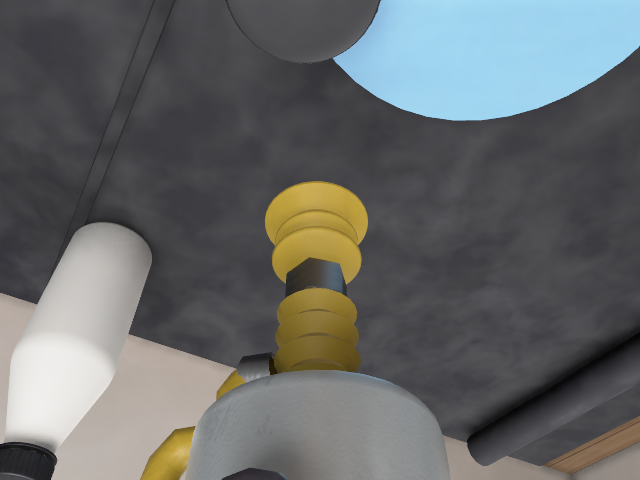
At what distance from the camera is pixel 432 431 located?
0.239 ft

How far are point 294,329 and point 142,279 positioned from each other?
1.009ft

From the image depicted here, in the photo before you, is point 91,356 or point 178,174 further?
point 178,174

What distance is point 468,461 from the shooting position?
6.848 feet

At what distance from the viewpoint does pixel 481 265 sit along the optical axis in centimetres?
41.5

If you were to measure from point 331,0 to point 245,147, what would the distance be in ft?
0.520

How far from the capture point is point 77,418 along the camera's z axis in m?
0.296

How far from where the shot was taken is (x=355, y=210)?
4.71 inches

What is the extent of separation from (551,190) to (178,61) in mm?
264

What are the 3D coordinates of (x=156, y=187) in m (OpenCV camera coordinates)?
(-0.114, -0.037, 0.360)

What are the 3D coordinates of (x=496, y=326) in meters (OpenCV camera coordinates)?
(0.160, 0.079, 0.467)

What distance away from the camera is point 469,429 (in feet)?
1.949

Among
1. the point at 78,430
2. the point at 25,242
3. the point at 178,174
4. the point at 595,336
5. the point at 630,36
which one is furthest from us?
the point at 78,430

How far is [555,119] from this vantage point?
0.327 metres

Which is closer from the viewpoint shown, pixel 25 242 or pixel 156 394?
pixel 25 242

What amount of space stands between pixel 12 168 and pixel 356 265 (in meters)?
0.323

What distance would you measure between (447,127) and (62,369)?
0.274m

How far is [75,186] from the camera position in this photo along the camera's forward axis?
35.9 cm

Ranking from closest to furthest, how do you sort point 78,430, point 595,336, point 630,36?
point 630,36 → point 595,336 → point 78,430

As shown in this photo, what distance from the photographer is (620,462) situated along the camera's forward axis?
221.6 centimetres

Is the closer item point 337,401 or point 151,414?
point 337,401

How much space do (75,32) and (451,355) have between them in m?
0.406

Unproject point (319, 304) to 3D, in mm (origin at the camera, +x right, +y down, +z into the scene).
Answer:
(0, 12, 98)
